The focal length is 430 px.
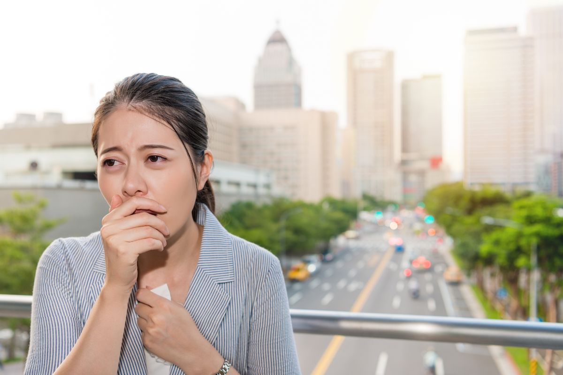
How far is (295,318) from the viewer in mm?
1020

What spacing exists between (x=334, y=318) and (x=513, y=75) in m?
59.1

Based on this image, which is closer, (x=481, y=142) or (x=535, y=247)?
(x=535, y=247)

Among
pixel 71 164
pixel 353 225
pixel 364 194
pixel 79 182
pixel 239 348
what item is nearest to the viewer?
pixel 239 348

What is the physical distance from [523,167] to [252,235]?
50.7 m

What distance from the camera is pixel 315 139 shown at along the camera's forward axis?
52.6m

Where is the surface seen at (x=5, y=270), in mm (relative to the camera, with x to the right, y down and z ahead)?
(-5934, 1780, 9195)

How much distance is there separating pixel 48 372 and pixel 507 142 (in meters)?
62.2

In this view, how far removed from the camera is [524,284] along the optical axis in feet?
48.1

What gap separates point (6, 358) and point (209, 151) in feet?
9.84

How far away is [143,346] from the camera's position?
2.30 feet

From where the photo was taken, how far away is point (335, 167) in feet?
189

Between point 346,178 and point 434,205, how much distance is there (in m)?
41.1

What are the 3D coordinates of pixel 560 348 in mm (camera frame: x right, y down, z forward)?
(603, 348, 924)

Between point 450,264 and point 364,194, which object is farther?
point 364,194

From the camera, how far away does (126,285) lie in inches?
23.4

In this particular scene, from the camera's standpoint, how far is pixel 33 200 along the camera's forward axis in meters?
11.9

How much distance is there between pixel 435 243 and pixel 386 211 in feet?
113

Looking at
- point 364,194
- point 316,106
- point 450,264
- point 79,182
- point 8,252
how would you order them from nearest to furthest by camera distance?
point 8,252 → point 79,182 → point 450,264 → point 316,106 → point 364,194

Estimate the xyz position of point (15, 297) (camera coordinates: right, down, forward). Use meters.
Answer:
(-0.72, 0.30, 1.17)

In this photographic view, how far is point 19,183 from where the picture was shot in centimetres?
1540

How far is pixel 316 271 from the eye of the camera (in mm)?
24797

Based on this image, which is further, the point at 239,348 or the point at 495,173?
the point at 495,173
